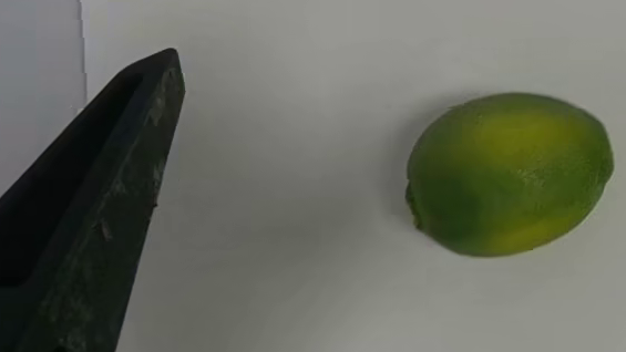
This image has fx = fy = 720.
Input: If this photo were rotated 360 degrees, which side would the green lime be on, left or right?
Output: right
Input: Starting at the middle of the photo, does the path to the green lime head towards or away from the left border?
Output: away from
